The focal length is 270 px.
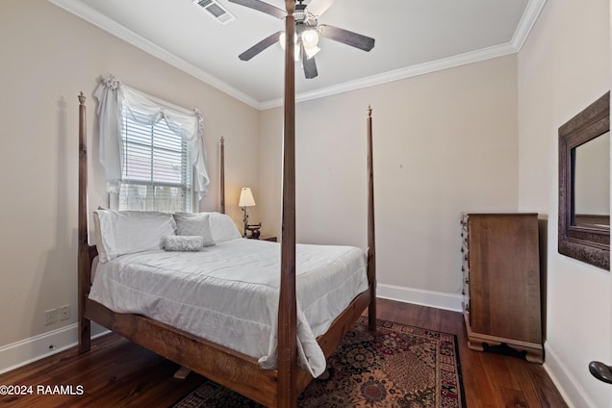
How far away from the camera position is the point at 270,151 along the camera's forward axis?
435cm

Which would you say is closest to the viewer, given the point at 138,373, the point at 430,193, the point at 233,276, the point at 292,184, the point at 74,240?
the point at 292,184

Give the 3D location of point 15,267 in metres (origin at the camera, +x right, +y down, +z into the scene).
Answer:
(-2.11, 0.46, 1.93)

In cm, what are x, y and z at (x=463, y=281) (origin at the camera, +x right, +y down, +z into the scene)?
(162, 80, 275)

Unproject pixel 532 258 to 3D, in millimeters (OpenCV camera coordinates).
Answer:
(1718, 411, 2016)

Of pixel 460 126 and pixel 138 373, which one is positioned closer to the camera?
pixel 138 373

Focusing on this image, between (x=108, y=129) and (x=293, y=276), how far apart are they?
2.34 metres

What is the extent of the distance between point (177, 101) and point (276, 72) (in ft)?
4.09

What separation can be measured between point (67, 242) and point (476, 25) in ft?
13.3

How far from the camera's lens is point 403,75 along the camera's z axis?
3260 millimetres

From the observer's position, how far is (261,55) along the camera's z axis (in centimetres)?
296

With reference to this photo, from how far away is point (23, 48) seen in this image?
1973 mm

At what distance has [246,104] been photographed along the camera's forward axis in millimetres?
4145

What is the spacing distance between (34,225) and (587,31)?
3.85m

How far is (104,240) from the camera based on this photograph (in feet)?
6.68

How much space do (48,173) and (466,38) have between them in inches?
155

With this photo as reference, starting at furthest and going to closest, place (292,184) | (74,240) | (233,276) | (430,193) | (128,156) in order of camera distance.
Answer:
(430,193), (128,156), (74,240), (233,276), (292,184)

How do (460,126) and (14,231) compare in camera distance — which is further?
(460,126)

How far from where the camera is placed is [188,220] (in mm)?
2700

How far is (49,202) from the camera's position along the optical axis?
2.10 meters

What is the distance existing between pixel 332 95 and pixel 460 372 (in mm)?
3392

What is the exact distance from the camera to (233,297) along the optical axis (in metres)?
1.37

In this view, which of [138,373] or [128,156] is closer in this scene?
[138,373]
